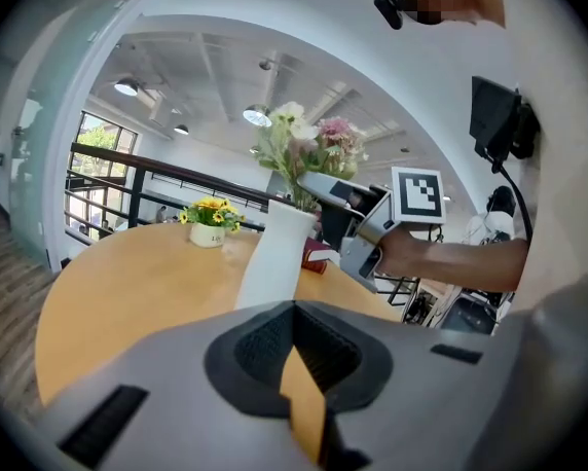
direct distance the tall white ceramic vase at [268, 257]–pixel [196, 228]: 0.39 m.
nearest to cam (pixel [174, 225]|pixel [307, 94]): Pixel [174, 225].
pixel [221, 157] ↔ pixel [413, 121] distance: 5.70 m.
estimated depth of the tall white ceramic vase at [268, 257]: 0.22 m.
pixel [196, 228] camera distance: 0.47 m.
